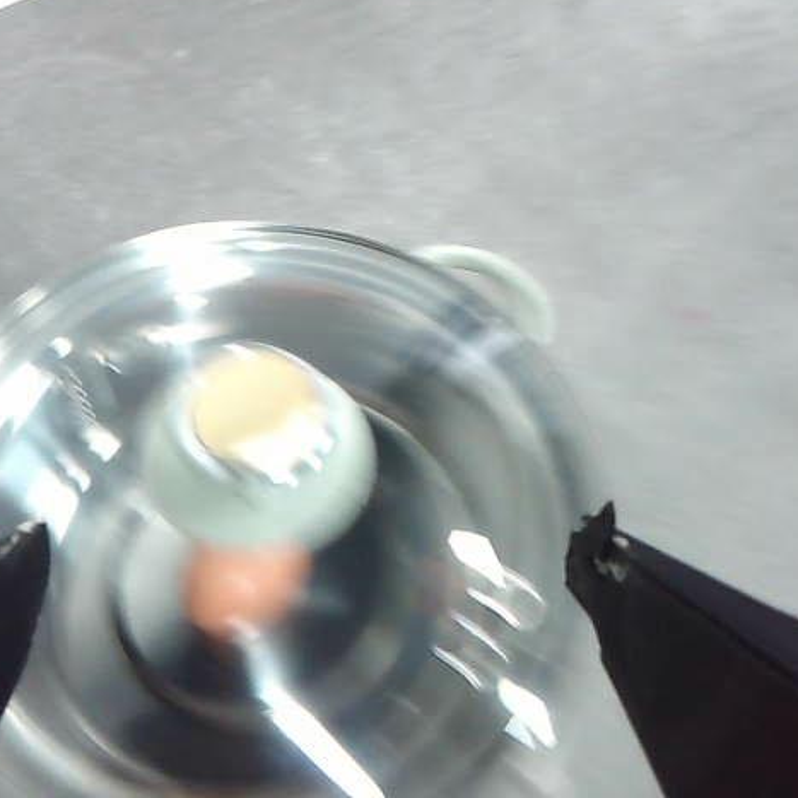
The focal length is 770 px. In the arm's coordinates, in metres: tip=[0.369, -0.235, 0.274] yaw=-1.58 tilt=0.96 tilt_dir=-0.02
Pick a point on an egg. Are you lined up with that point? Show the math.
Egg: pixel (246, 583)
Going straight down, the gripper lands at: (304, 779)
Offset right in the image ≈ -0.025 m
Offset up in the image ≈ 0.064 m
Image right, in the arm's axes = (cos(yaw), sin(yaw)) = (cos(-1.58), sin(-1.58)) = (-0.009, -1.000)
Image up, in the arm's axes = (-sin(yaw), cos(yaw)) = (1.000, -0.009)
Move = offset right × image right + offset up × image up = -0.025 × (-0.009, -1.000) + 0.064 × (1.000, -0.009) = (0.064, 0.024) m
New position = tip + move = (0.369, -0.235) + (0.064, 0.024) = (0.433, -0.211) m
Distance to move = √(0.064² + 0.024²) = 0.068 m
Lined up (within 0.02 m)? 0.068 ≥ 0.02, so no
